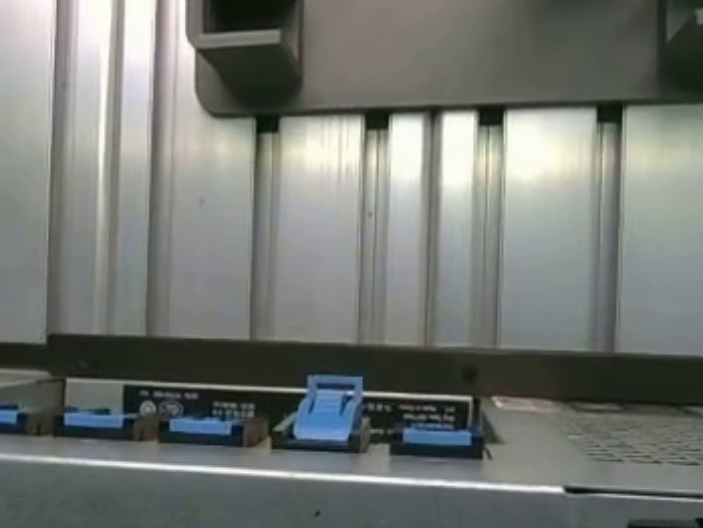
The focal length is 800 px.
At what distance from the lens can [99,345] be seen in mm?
277

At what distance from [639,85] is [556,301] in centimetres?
7.7

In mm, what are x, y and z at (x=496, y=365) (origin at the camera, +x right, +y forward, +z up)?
(47, 261, -34)

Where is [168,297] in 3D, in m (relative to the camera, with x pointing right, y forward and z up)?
(-0.068, 0.293, -0.013)

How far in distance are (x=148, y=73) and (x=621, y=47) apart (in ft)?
0.554

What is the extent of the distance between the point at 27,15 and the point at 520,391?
23.2 centimetres

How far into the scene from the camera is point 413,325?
0.282m

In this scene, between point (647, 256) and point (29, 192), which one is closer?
point (647, 256)

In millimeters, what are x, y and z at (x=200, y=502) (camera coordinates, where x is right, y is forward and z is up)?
(-22, 113, -35)

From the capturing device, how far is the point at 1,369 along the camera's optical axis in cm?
29.2

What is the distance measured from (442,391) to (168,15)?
17.2 cm

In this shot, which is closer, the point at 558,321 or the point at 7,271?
the point at 558,321

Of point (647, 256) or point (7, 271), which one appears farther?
point (7, 271)

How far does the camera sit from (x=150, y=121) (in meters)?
0.300

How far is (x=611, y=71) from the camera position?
0.278 m

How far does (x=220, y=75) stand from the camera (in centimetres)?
27.7

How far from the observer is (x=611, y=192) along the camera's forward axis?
0.280 m

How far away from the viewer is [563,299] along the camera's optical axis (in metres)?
0.277

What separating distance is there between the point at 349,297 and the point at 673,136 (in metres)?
0.123

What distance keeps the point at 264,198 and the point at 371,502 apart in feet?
0.640

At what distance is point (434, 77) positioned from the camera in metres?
0.284
